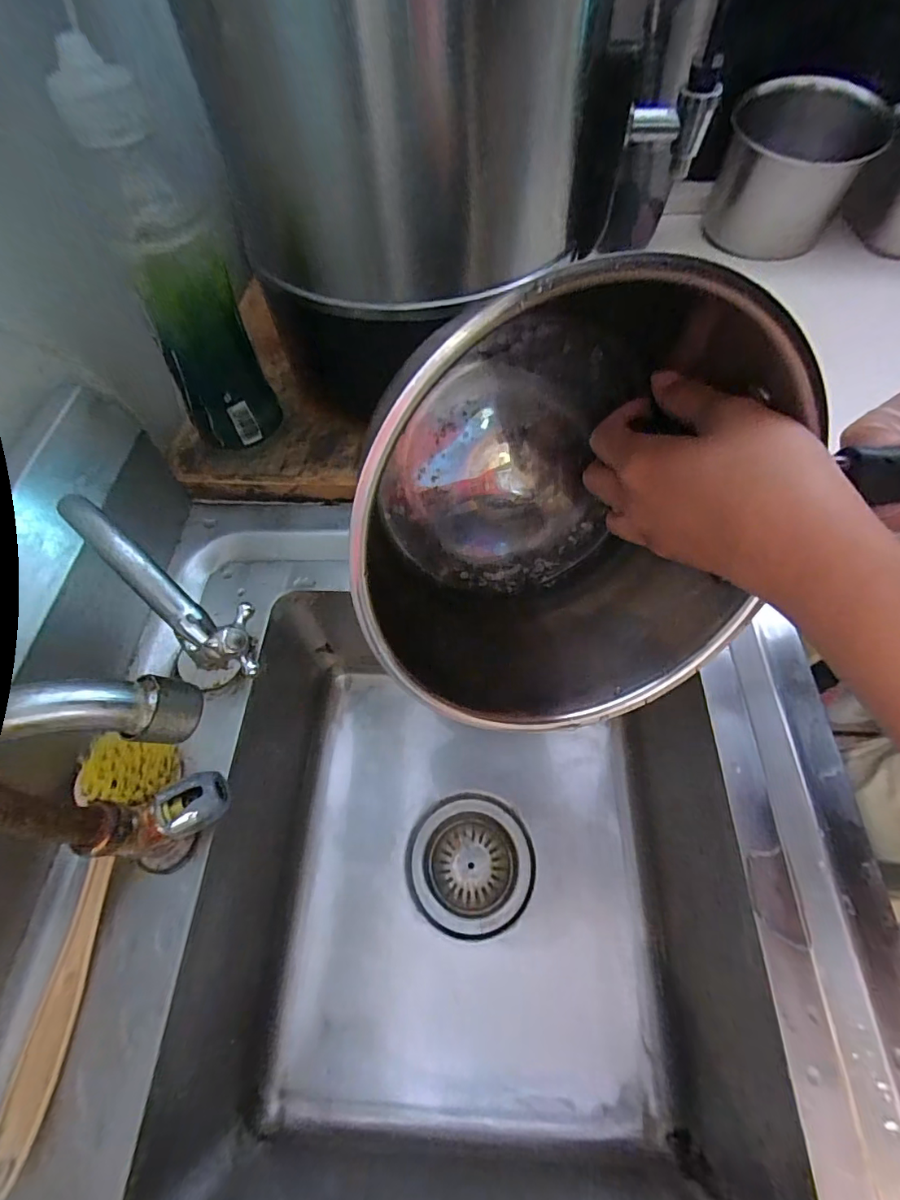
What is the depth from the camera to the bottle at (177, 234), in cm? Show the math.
Edges: (69, 20), (252, 445)
Physical size parallel to the image plane ~ 31.6 cm
Apparent size = sqrt((252 - 69)**2 + (445 - 20)**2) = 463 px
Focal length ~ 490 px
Distance from the camera = focal length * physical size / apparent size = 490 * 31.6 / 463 = 33.4 cm
